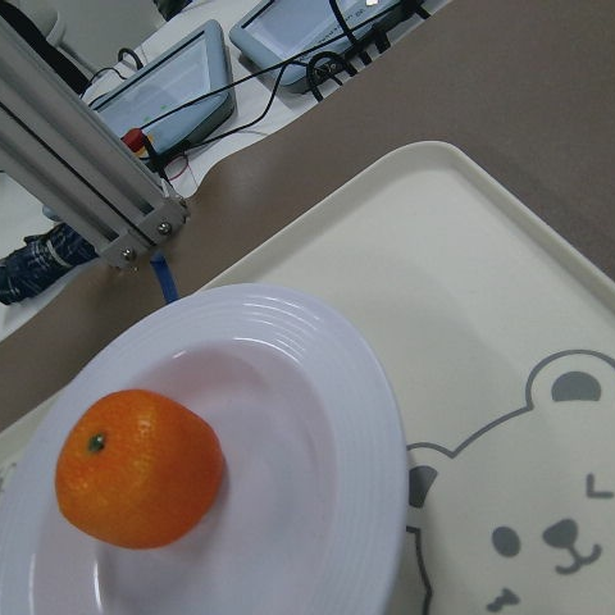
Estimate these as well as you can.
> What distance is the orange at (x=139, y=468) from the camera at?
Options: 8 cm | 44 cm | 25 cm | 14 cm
25 cm
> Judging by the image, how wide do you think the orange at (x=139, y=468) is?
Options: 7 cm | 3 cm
7 cm
